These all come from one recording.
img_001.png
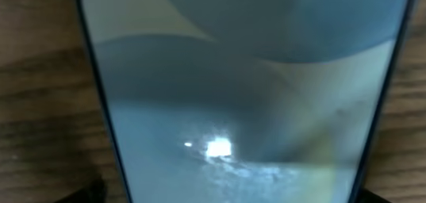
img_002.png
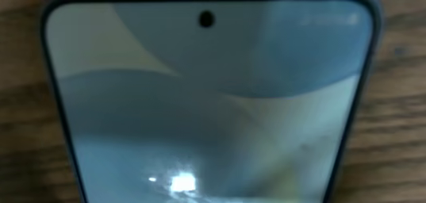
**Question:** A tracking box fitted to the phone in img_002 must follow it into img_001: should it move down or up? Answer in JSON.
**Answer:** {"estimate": "up"}

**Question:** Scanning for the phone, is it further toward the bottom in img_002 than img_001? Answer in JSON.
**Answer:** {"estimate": "yes"}

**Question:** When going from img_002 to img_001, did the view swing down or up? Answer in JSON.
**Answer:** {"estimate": "down"}

